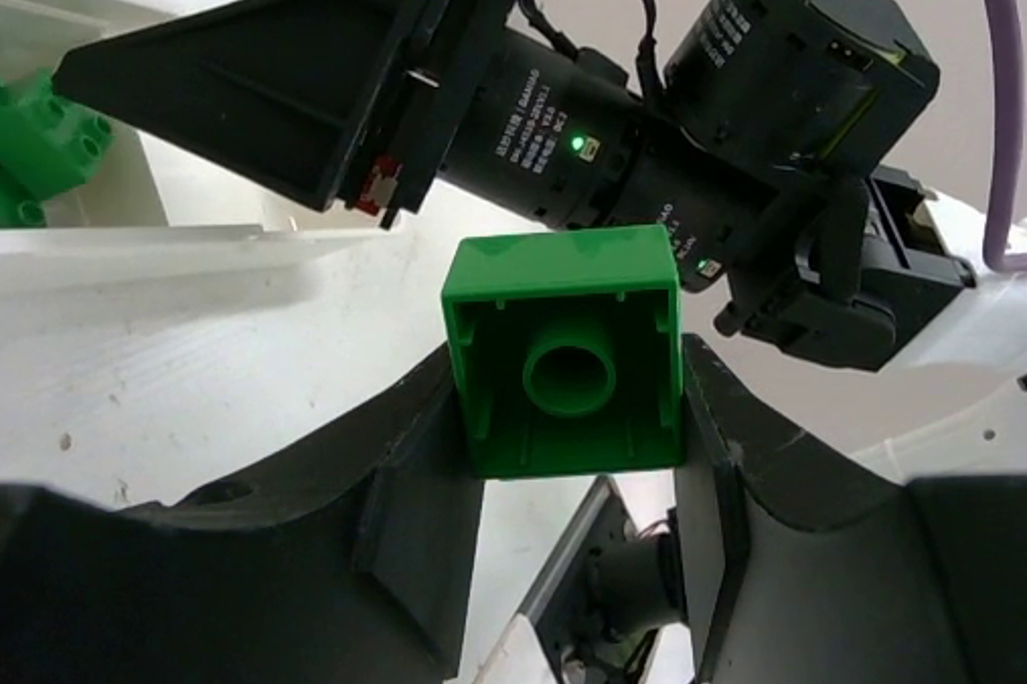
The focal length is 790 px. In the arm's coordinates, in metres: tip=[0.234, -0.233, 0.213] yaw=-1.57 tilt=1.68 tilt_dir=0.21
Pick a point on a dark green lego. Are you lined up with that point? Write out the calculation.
Dark green lego: pixel (564, 318)
Spot straight below the gripper: left of the image
Gap right in the image ≈ -0.024 m, after correcting for the viewing angle (in raw pixels, the point is right of the landing spot)
Gap up in the image ≈ -0.022 m
Image right, in the arm's axes = (cos(yaw), sin(yaw)) = (cos(-1.57), sin(-1.57)) = (0.001, -1.000)
Image up, in the arm's axes = (-sin(yaw), cos(yaw)) = (1.000, 0.001)
Move = gap right · image right + gap up · image up = -0.024 · (0.001, -1.000) + (-0.022) · (1.000, 0.001) = (-0.022, 0.024) m
New position = tip + move = (0.234, -0.233) + (-0.022, 0.024) = (0.212, -0.209) m
Length of the move = √((-0.022)² + 0.024²) = 0.033 m
Lined up (within 0.02 m)? 0.033 ≥ 0.02, so no
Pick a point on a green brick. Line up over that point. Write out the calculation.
Green brick: pixel (49, 142)
Spot straight below the gripper: left of the image
Gap right in the image ≈ -0.066 m, after correcting for the viewing angle (in raw pixels, the point is right of the landing spot)
Gap up in the image ≈ 0.122 m
Image right, in the arm's axes = (cos(yaw), sin(yaw)) = (cos(-1.57), sin(-1.57)) = (0.001, -1.000)
Image up, in the arm's axes = (-sin(yaw), cos(yaw)) = (1.000, 0.001)
Move = gap right · image right + gap up · image up = -0.066 · (0.001, -1.000) + 0.122 · (1.000, 0.001) = (0.122, 0.066) m
New position = tip + move = (0.234, -0.233) + (0.122, 0.066) = (0.356, -0.167) m
Length of the move = √(0.122² + 0.066²) = 0.139 m
Already lined up (within 0.02 m)? 0.139 ≥ 0.02, so no
